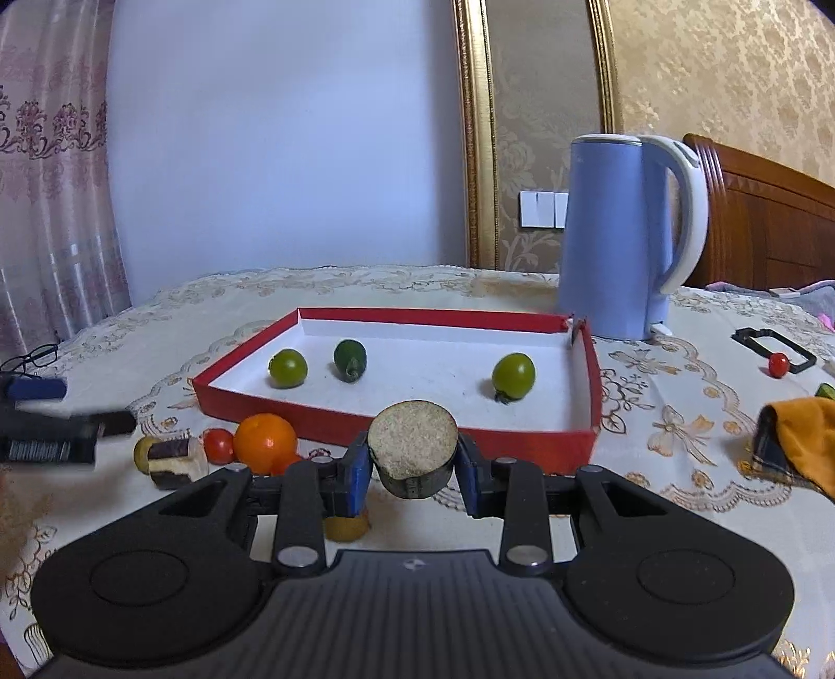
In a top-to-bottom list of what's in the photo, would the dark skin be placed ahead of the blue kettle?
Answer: No
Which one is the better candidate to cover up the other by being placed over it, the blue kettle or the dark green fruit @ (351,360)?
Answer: The blue kettle
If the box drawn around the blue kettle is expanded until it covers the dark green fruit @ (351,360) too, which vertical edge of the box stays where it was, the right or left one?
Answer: Right
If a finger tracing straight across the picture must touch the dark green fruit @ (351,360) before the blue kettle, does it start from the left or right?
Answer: Left
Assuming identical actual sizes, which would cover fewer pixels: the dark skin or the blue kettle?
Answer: The blue kettle
